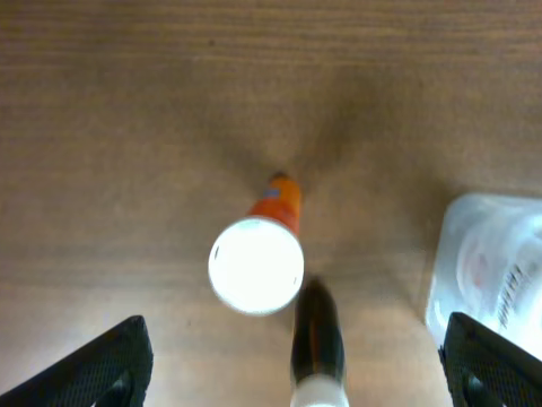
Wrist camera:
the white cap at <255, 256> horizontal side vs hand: left
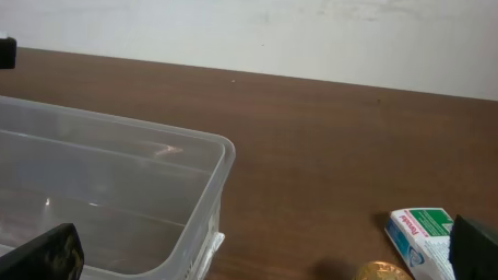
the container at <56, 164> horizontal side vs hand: left
